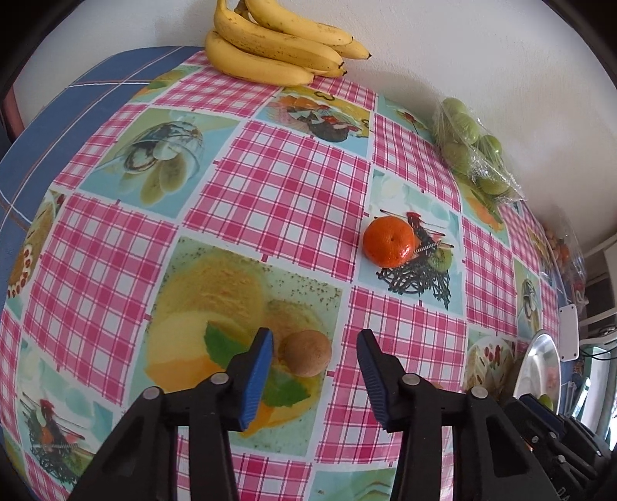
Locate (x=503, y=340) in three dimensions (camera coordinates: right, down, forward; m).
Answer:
(0.219, 0.079, 0.198)

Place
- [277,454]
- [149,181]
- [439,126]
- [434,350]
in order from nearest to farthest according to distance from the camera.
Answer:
[277,454]
[149,181]
[434,350]
[439,126]

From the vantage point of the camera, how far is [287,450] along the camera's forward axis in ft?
0.373

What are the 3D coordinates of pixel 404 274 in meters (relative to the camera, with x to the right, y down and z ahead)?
(0.074, 0.002, 0.180)

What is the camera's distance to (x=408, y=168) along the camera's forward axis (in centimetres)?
22.6

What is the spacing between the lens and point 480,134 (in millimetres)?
246

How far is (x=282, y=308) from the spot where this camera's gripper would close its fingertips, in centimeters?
2.5

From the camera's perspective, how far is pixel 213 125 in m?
0.174

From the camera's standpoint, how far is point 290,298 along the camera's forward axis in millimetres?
147

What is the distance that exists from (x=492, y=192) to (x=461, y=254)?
17.1 centimetres

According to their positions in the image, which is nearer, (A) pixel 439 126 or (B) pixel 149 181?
(B) pixel 149 181

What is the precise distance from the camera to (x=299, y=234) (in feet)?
0.535

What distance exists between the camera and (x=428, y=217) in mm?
212

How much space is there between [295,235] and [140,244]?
0.108 metres

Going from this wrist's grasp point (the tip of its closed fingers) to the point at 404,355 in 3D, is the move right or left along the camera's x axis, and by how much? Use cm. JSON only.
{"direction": "right", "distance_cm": 6.7}

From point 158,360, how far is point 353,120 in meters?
0.295

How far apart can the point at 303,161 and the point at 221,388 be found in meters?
0.179

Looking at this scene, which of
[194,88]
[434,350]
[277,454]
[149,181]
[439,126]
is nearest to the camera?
[277,454]

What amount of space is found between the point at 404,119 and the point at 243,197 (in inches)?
11.06

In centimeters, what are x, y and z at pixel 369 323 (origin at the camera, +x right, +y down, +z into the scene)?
(3.9, 3.6, 15.7)

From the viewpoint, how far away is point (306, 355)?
0.385ft

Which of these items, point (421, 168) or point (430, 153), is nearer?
point (421, 168)

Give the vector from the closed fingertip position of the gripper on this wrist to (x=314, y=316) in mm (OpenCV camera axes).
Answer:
(1, -7, 17)

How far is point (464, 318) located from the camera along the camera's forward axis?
186mm

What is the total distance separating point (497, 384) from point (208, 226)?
0.314 metres

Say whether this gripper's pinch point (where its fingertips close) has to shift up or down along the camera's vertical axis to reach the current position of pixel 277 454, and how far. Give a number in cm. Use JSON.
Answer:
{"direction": "down", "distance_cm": 7.6}

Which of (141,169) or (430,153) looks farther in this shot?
(430,153)
